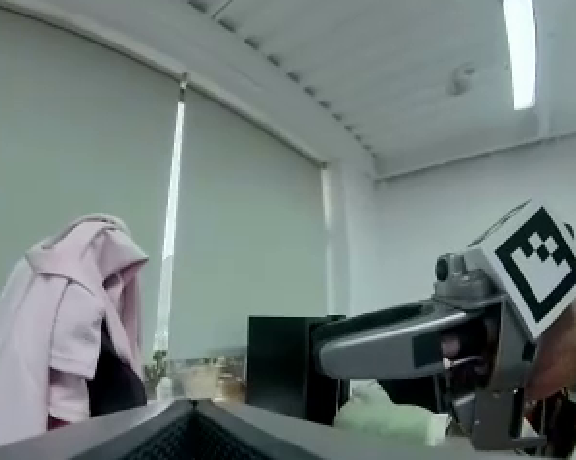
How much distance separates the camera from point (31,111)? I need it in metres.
Around 0.995 m.
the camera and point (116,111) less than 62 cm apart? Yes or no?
No.
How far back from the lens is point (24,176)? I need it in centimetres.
Around 93.6 cm.
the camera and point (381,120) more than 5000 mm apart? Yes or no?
No.
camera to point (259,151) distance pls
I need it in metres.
Around 2.393 m.
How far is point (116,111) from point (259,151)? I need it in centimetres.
Around 122.3 cm.
